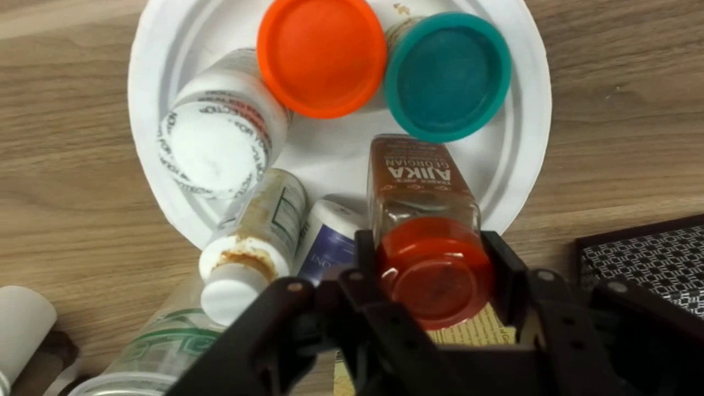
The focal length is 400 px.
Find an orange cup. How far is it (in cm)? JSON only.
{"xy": [321, 55], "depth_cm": 15.8}
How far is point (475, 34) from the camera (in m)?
0.15
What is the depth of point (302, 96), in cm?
16.5
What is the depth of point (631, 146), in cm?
23.1
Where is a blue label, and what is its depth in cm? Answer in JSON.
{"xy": [330, 242], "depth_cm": 21.4}
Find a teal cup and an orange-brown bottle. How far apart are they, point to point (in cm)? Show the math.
Teal cup: pixel (447, 77), depth: about 16.2 cm
Orange-brown bottle: pixel (421, 170), depth: about 17.8 cm
Offset across the image: about 3.7 cm
Depth offset = 17.8 - 16.2 = 1.6 cm
Total distance = sqrt(offset across the image^2 + depth offset^2) = sqrt(3.7^2 + 1.6^2) = 4.0 cm
